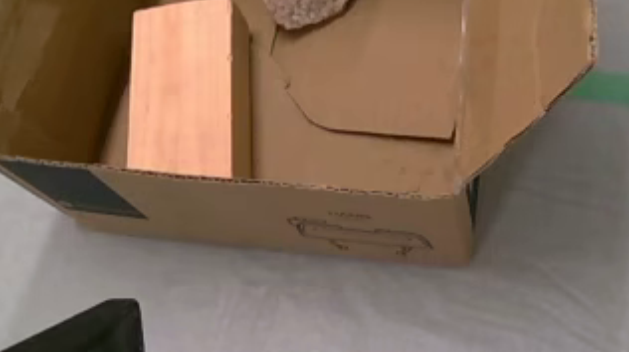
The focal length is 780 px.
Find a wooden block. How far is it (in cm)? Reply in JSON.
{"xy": [190, 50], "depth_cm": 42.2}
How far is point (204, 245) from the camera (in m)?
0.425
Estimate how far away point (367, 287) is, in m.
0.398
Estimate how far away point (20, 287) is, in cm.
43.7
